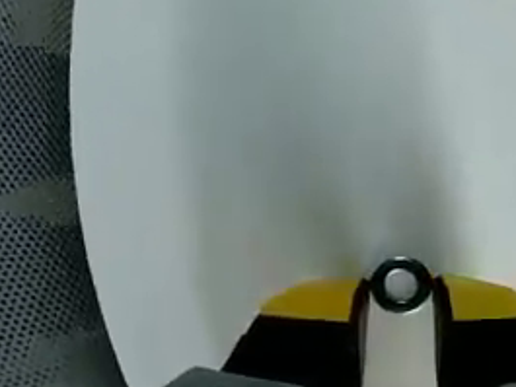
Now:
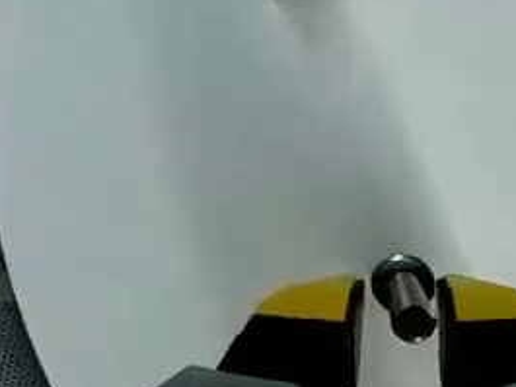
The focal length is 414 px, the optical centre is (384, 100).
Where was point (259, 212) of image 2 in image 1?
[481, 223]
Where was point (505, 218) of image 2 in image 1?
out of view
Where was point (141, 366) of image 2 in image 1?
hidden
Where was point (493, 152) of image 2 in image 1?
out of view
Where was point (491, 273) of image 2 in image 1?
out of view
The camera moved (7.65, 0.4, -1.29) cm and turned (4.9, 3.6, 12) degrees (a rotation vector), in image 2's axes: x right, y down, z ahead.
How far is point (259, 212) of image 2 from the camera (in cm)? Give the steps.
Same point in image 1: (481, 223)
Lens distortion: too large to triangulate
Depth ≈ 13.8 cm
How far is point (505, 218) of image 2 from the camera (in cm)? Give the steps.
Same point in image 1: out of view, so can't triangulate
Depth ≈ 13.8 cm
